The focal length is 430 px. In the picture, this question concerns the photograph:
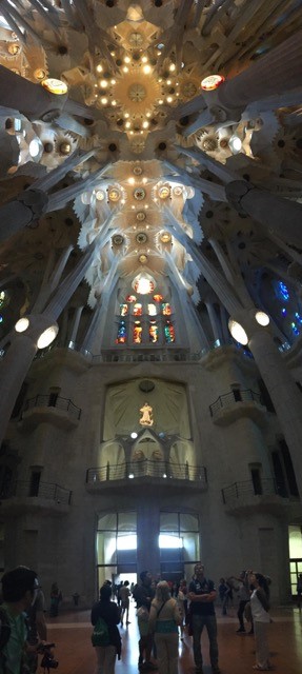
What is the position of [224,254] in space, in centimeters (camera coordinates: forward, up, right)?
(2448, 467, 417)

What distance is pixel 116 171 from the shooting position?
2820cm

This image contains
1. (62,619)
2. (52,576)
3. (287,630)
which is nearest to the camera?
(287,630)

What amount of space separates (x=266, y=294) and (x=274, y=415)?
24.7 feet

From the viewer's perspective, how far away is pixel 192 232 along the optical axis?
27.5 meters

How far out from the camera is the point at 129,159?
26.4 m

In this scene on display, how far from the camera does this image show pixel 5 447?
23.3 metres

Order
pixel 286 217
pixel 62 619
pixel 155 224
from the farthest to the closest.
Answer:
pixel 155 224, pixel 62 619, pixel 286 217

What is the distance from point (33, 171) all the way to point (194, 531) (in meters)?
19.3

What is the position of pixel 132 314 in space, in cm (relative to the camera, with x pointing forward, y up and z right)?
(3183, 166, -139)

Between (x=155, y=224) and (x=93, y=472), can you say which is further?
(x=155, y=224)

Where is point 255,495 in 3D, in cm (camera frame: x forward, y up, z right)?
(1980, -724, 476)

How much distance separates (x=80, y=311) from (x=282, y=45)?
761 inches

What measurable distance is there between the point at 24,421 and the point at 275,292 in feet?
53.9

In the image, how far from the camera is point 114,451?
24719 mm

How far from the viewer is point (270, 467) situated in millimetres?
22016

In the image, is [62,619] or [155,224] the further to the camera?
[155,224]

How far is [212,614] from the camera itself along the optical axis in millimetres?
6266

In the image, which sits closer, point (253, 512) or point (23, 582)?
point (23, 582)

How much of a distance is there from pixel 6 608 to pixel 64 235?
24.7 meters

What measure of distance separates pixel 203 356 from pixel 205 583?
19.9 m

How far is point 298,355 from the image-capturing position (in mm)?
21391

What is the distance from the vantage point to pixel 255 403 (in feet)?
74.0
